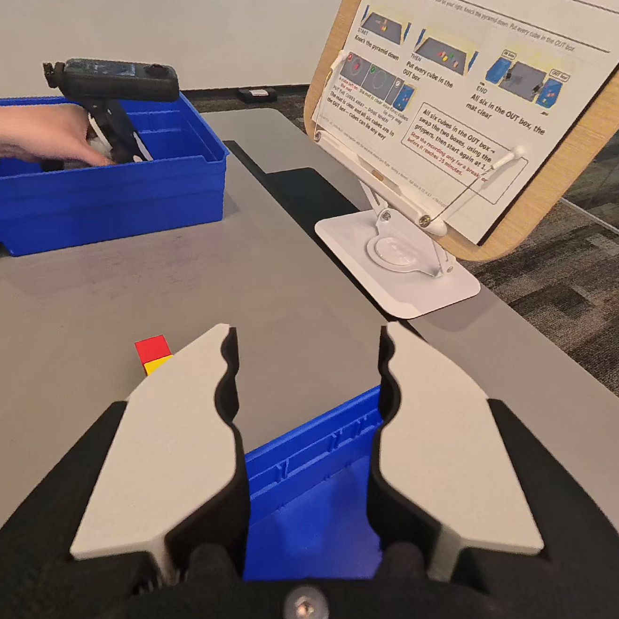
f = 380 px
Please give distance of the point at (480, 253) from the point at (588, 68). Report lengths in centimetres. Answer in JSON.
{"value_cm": 14.6}
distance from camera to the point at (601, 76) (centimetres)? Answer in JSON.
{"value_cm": 29.0}
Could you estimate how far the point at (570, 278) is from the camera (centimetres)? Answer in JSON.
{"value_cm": 188.2}
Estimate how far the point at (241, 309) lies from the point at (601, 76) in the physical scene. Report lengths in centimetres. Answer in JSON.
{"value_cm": 37.6}
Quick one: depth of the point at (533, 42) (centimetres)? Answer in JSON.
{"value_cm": 32.2}
